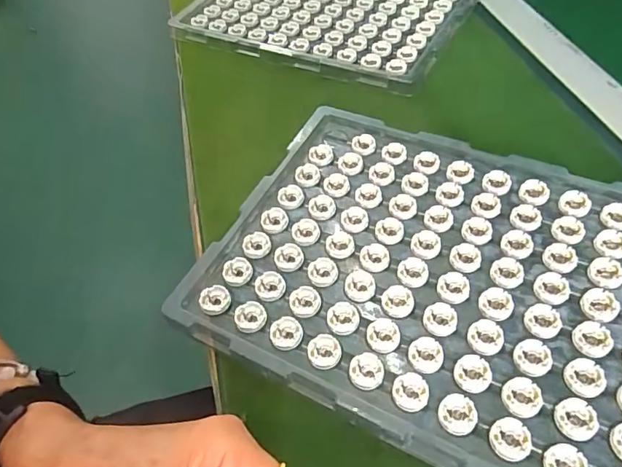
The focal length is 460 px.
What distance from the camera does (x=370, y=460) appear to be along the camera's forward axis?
0.290 m

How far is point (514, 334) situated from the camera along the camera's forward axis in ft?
1.034

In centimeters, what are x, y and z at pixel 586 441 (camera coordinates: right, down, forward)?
(16.3, 12.2, 27.1)

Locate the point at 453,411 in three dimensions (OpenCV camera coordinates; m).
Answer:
(0.090, 0.111, 0.291)

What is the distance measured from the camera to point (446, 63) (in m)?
0.496

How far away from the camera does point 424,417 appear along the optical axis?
0.961 feet

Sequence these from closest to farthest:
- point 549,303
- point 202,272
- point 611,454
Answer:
point 611,454, point 549,303, point 202,272

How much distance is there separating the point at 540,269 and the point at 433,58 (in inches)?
10.80

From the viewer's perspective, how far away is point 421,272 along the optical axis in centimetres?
35.1

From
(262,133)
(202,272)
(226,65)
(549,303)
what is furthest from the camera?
(226,65)

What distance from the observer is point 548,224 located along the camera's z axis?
359mm

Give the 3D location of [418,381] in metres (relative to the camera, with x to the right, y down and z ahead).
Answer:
(0.071, 0.095, 0.303)

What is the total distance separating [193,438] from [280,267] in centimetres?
16.5

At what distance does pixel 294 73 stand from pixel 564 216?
1.075ft

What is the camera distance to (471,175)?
0.399 metres

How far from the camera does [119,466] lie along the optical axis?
0.215 metres

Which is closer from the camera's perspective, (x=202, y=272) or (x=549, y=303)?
(x=549, y=303)

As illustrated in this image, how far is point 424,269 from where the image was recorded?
0.351 metres

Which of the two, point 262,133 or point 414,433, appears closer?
point 414,433

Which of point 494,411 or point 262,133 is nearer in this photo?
point 494,411

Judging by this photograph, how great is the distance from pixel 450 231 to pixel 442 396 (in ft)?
0.435

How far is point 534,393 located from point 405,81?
329 millimetres

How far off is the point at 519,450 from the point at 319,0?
1.833 ft
